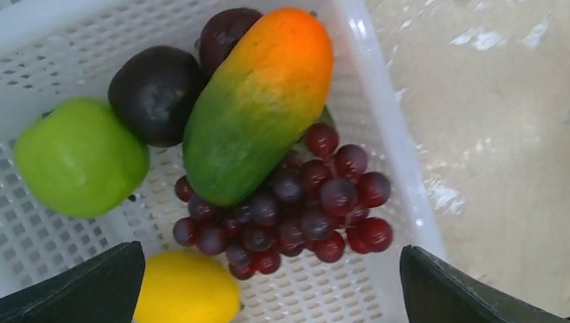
(1) In this picture, how far from the camera is the point at (503,193)?
[a] 345 millimetres
[b] 174 millimetres
[c] 1355 millimetres
[d] 684 millimetres
Solution: a
(2) What's the z-distance of the point at (163,9) from the camera?
[a] 519 millimetres
[b] 250 millimetres
Solution: b
(3) camera distance: the point at (287,228) less than the point at (72,93)?
[a] No
[b] Yes
Solution: b
(4) The point at (181,34) or the point at (440,165): which one is farther away from the camera?
[a] the point at (440,165)
[b] the point at (181,34)
Solution: a
(5) What distance separates the point at (341,100) from the camera?
[a] 272 millimetres
[b] 551 millimetres
Solution: a
(6) How far is the point at (341,100) to the point at (163,9)?
[a] 64 millimetres
[b] 211 millimetres
[c] 116 millimetres
[d] 35 millimetres
Solution: c
(7) Roughly how far is the point at (72,93) from the point at (440,165) in the actual scene?
[a] 278 millimetres
[b] 492 millimetres
Solution: a
